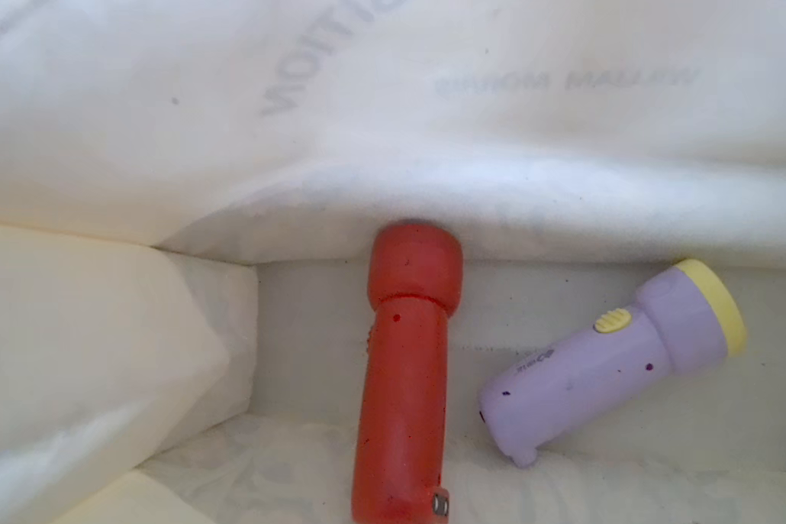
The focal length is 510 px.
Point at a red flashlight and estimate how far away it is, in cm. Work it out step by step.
Pixel: (406, 386)
Opposite edges: (365, 375), (447, 380)
Size in pixels = sqrt((447 - 365)^2 + (380 - 375)^2) = 82 px
True size ≈ 3.5 cm
Depth = focal length * true size / size in pixels = 510 * 3.5 / 82 = 21.8 cm
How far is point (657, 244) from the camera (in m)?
0.242
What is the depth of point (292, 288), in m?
0.272
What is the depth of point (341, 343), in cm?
26.8
